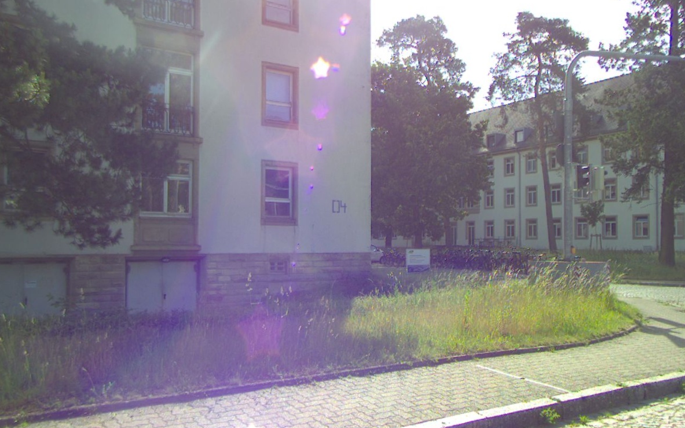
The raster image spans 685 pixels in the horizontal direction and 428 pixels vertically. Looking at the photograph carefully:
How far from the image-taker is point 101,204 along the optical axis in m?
10.6

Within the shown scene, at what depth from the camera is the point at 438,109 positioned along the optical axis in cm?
3796

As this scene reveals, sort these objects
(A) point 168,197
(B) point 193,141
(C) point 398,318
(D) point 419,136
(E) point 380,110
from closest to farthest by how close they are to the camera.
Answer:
(C) point 398,318
(B) point 193,141
(A) point 168,197
(D) point 419,136
(E) point 380,110

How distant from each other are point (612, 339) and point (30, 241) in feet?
49.3

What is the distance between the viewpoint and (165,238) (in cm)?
1826

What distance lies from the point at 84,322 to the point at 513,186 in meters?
63.3

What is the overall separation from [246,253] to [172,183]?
4.27 m

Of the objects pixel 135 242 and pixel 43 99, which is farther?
pixel 135 242

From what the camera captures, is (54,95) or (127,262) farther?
(127,262)

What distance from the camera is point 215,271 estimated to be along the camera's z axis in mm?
19288

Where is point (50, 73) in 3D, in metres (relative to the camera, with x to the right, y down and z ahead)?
(-4.56, -2.11, 8.63)

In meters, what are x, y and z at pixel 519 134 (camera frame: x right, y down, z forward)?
(20.48, -8.92, 68.64)

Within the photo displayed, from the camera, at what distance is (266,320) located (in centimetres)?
852

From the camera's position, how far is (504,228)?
67994 millimetres

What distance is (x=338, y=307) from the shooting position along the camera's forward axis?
9.48m

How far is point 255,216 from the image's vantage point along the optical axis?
20204 millimetres

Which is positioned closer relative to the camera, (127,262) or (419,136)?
(127,262)

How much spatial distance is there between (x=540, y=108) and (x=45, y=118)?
167 ft

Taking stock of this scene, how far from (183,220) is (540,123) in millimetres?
39477

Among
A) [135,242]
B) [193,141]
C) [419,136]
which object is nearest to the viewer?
[135,242]

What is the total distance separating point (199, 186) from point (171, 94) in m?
4.69

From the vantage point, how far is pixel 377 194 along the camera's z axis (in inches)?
1369

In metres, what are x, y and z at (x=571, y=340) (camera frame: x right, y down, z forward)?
(3.26, 1.74, 8.41)
